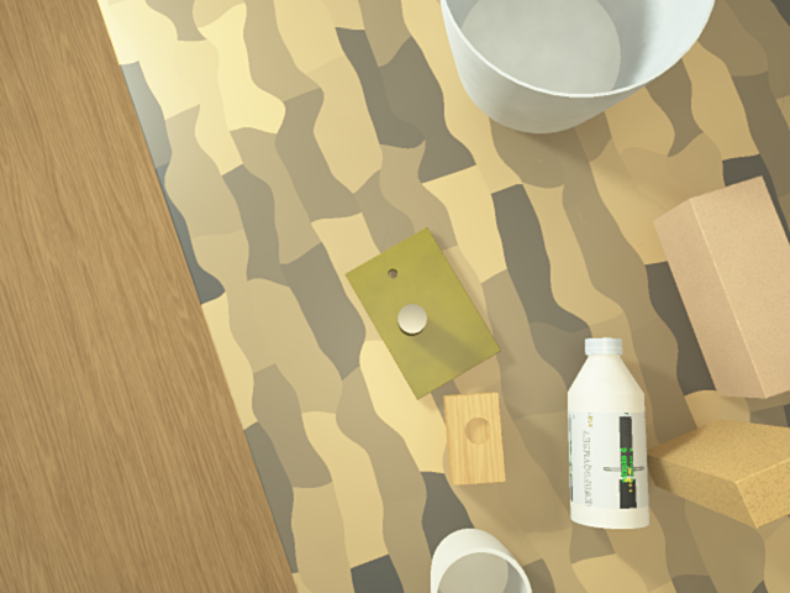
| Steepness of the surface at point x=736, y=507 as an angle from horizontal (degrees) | 90 |
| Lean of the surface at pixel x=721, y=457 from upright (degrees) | 0 |
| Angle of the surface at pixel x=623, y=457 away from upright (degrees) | 83 |
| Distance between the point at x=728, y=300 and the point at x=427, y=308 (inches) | 10 |
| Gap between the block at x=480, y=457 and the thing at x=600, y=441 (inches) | 2 |
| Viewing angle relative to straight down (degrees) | 7 |
